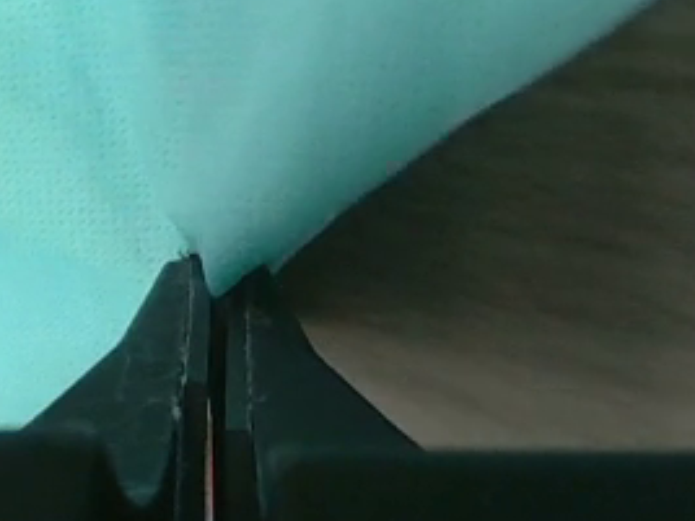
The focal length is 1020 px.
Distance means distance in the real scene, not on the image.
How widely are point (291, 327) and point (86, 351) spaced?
2.36 inches

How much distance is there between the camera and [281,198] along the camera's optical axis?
0.461 ft

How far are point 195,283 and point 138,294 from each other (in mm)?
25

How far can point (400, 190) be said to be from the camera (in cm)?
13.3

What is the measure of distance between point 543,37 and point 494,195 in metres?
0.020

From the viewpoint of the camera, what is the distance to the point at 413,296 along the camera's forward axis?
138 mm

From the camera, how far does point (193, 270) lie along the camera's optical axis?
13.9 centimetres

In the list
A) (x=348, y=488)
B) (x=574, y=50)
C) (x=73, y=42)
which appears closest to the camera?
(x=348, y=488)

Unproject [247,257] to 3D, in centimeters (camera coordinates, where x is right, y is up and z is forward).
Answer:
(-1.5, 0.0, 14.6)

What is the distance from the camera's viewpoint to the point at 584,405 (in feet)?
0.432

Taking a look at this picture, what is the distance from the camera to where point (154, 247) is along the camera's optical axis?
15.1cm

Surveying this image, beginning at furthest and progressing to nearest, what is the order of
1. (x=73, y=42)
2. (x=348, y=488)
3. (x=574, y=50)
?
(x=73, y=42)
(x=574, y=50)
(x=348, y=488)

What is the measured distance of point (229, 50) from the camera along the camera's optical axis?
0.134 meters

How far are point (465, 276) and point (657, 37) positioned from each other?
0.127 ft

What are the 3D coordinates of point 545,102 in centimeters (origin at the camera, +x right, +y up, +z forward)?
(2.3, 1.8, 11.9)

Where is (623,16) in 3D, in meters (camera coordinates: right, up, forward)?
(0.030, 0.027, 0.114)

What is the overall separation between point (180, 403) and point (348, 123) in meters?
0.053

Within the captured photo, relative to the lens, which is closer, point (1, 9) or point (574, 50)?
point (574, 50)

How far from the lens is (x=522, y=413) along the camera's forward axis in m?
0.137

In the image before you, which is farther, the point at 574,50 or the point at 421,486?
the point at 574,50

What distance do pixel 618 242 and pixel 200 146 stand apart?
0.187 ft

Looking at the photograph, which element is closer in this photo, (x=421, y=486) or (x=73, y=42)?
(x=421, y=486)

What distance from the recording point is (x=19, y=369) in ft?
0.570
